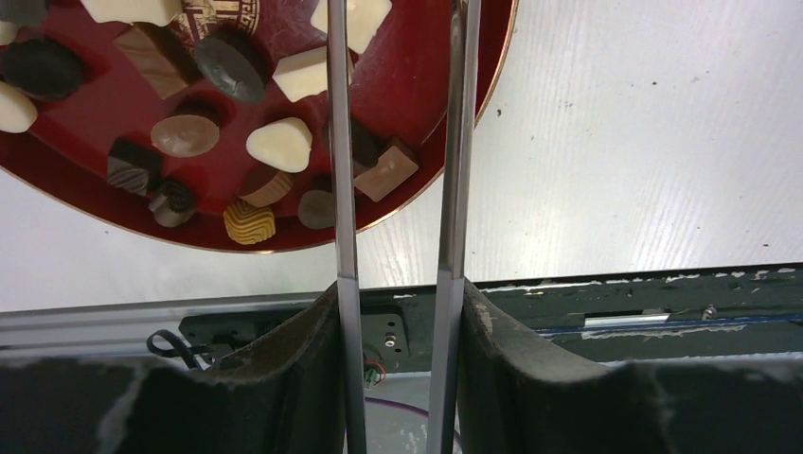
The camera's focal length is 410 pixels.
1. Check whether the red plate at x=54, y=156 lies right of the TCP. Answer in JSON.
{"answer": false}
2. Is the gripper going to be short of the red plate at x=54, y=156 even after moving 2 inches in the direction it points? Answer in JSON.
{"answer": true}
